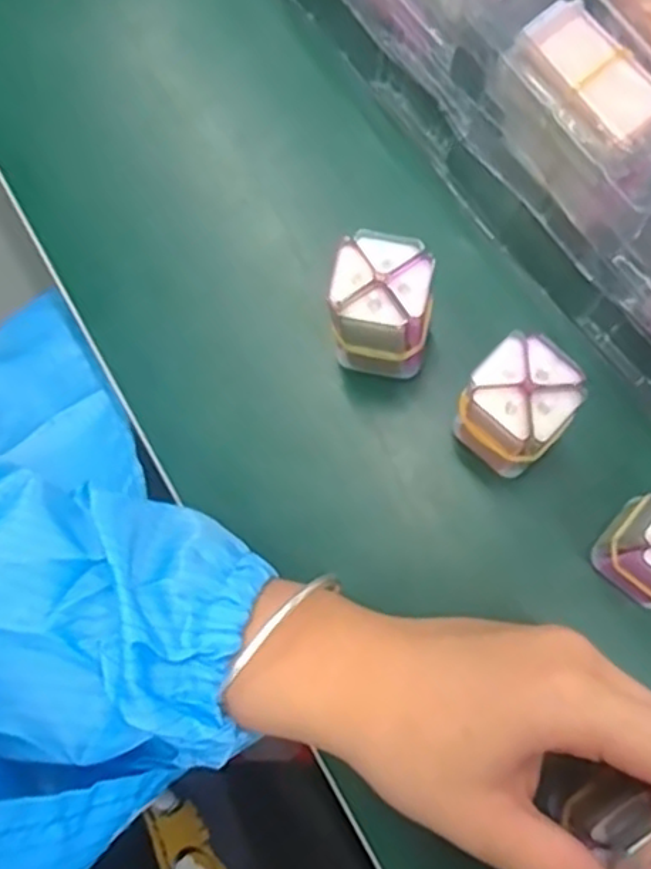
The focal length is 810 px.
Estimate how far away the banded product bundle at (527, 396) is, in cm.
30.1
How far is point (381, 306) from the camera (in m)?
0.289
